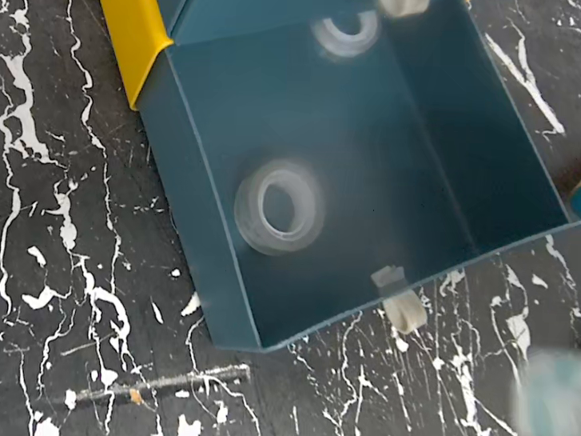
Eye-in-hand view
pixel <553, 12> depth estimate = 0.472 meters
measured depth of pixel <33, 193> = 0.259 meters
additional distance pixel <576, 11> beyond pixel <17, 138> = 0.223 meters
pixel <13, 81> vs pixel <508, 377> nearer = pixel <13, 81>
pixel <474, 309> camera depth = 0.371 meters
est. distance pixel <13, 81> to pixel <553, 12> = 0.401 meters
